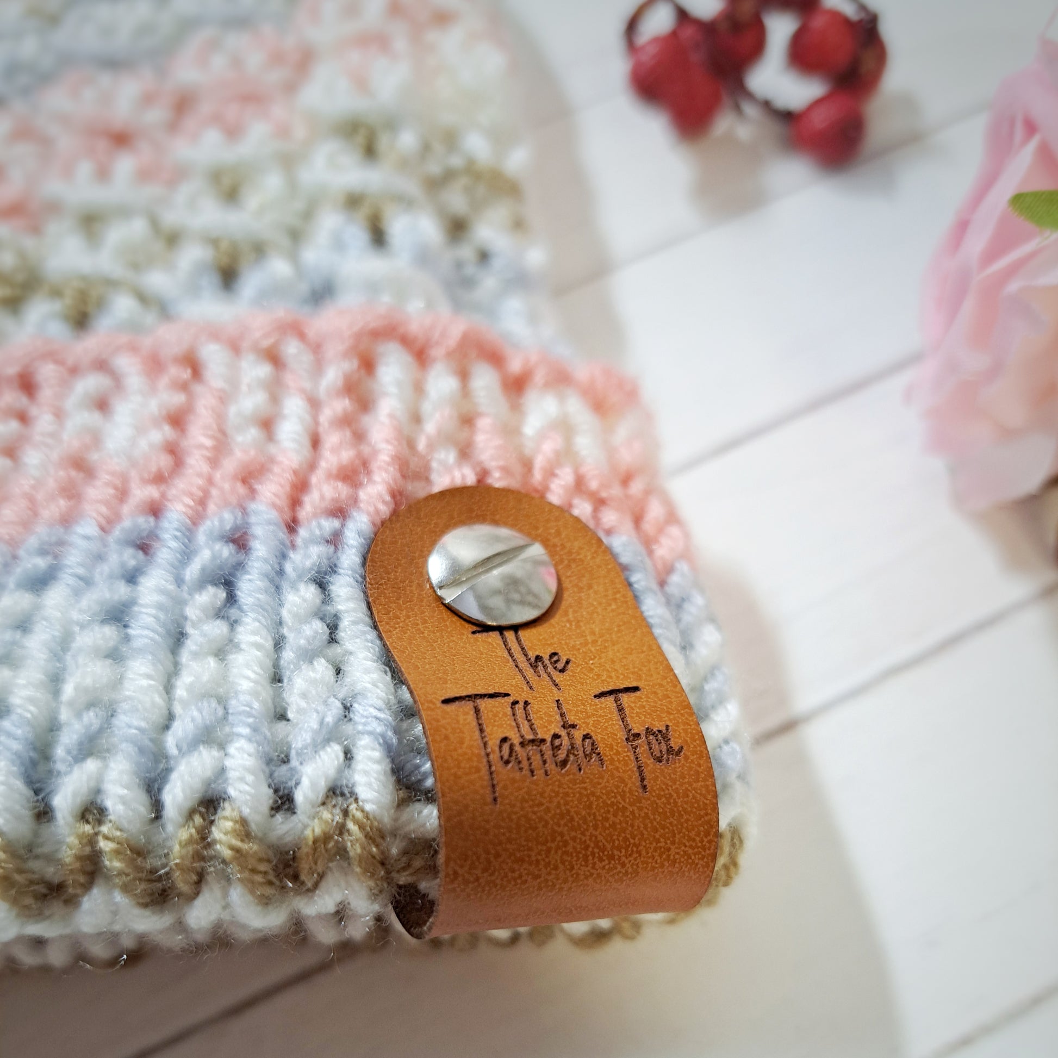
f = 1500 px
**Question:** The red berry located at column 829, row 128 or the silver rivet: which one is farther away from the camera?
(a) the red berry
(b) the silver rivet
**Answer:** a

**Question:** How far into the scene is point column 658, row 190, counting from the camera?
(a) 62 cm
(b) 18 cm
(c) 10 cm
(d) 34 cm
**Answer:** b

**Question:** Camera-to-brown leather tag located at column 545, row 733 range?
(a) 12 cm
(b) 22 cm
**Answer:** a

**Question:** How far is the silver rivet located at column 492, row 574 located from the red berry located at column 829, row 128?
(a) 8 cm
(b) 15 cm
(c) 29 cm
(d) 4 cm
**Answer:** a

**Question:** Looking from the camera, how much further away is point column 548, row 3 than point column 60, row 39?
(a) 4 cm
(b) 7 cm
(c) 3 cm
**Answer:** c

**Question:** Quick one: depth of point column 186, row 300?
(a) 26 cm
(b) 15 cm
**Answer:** b

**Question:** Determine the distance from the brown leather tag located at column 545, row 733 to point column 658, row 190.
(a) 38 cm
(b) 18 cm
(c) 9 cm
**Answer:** c

